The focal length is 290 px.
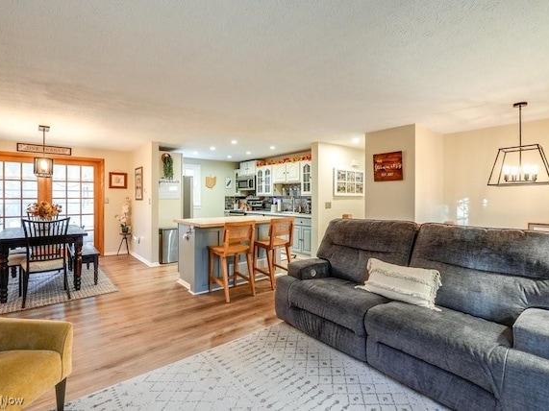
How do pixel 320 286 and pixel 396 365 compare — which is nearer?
pixel 396 365

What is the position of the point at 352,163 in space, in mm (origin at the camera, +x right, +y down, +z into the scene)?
(1652, -885, 6173)

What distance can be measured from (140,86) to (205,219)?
2.06 metres

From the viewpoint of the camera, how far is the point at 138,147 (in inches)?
236

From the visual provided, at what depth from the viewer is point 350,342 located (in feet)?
7.37

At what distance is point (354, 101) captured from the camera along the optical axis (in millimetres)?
3139

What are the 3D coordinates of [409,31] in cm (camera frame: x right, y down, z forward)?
(84, -109, 181)

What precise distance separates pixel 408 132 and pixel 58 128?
5074 mm

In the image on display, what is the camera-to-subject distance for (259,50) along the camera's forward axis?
6.71ft

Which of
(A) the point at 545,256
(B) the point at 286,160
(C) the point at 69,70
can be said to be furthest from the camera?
(B) the point at 286,160

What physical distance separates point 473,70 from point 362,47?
1.07m

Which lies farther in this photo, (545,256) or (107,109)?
(107,109)

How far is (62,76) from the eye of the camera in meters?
2.48

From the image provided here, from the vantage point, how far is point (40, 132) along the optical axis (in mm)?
4633

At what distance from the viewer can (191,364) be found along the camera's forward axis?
2224 millimetres

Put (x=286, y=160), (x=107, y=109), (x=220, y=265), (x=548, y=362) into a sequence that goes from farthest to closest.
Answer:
(x=286, y=160)
(x=220, y=265)
(x=107, y=109)
(x=548, y=362)

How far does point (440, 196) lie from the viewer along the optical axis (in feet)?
15.7

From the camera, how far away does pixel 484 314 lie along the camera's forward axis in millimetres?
2002

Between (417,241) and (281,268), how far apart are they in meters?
2.36

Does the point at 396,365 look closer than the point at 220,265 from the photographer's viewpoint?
Yes

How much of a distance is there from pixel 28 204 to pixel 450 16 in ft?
23.0

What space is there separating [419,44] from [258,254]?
349 cm

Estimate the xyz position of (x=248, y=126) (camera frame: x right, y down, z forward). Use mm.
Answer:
(-376, -1149, 4239)
